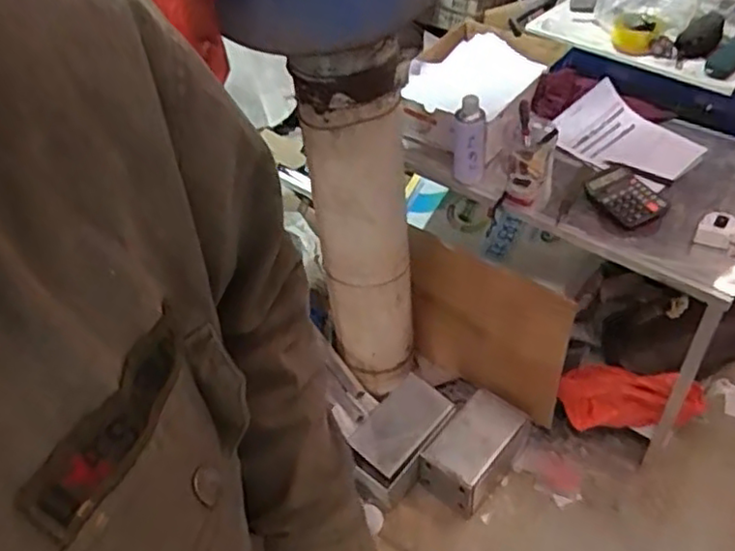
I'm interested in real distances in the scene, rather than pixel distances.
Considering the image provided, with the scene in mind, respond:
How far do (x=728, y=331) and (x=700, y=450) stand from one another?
0.982 ft

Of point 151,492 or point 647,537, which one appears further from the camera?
point 647,537

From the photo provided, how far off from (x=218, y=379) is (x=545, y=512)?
1.291 meters

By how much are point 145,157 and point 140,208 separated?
0.067ft

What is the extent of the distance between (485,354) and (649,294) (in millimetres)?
425

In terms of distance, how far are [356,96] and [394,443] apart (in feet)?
2.409

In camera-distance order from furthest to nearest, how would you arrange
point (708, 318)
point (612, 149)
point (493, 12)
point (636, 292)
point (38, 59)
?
point (493, 12), point (636, 292), point (612, 149), point (708, 318), point (38, 59)

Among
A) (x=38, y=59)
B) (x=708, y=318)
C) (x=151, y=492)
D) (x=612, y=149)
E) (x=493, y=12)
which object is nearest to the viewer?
(x=38, y=59)

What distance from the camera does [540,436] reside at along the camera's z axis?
5.029ft

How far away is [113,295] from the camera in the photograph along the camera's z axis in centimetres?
26.1

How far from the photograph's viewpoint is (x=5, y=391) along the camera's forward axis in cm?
22.0

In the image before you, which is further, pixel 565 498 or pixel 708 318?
pixel 565 498

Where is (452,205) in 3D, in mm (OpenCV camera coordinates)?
(210, -174, 1669)

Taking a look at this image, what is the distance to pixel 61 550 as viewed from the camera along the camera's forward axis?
23.6 centimetres

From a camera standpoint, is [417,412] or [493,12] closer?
[417,412]

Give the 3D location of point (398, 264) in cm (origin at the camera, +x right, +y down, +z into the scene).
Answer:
(6.7, -2.4, 142.6)

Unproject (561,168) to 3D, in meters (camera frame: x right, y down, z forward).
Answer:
(0.409, -0.225, 1.416)

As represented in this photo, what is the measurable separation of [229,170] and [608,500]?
137.6 centimetres

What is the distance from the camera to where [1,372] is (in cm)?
21.8

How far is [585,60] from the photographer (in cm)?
157.0

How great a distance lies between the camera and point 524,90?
4.593 ft

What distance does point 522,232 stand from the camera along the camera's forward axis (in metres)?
1.550

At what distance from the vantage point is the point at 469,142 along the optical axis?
129.1 cm
